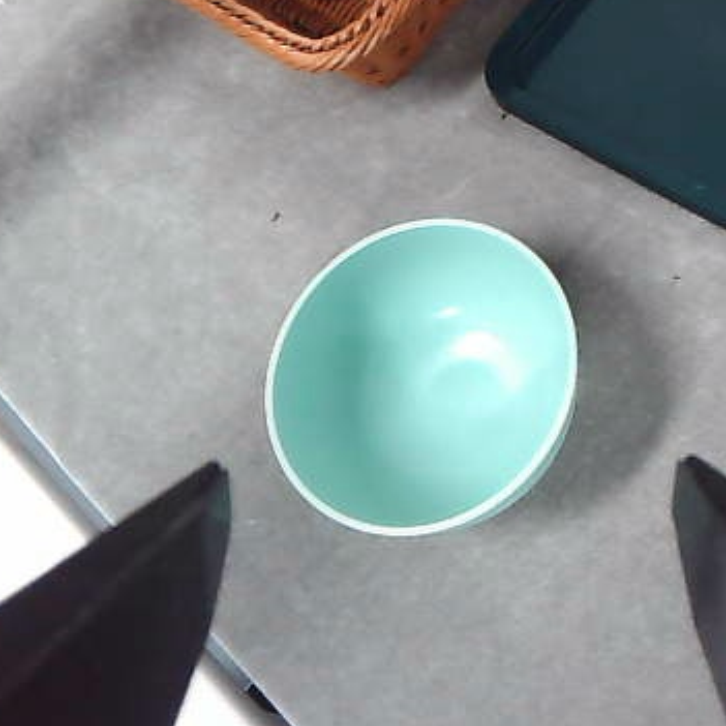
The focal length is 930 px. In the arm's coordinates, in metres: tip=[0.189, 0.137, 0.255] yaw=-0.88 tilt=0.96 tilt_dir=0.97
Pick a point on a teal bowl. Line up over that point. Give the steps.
Teal bowl: at (422, 373)
Where the gripper would land: (693, 693)
Gap right in the picture ≈ -0.094 m
Gap up in the picture ≈ 0.122 m
Picture right, in the arm's axes = (cos(yaw), sin(yaw)) = (cos(-0.88), sin(-0.88)) = (0.637, -0.771)
Picture up, in the arm's axes = (-sin(yaw), cos(yaw)) = (0.771, 0.637)
Move = gap right · picture right + gap up · picture up = -0.094 · (0.637, -0.771) + 0.122 · (0.771, 0.637) = (0.034, 0.150) m
Goal = tip + move = (0.189, 0.137) + (0.034, 0.150) = (0.223, 0.287) m
Distance to move = √(0.034² + 0.150²) = 0.154 m
Lined up before the move (within 0.02 m)? 0.154 ≥ 0.02, so no
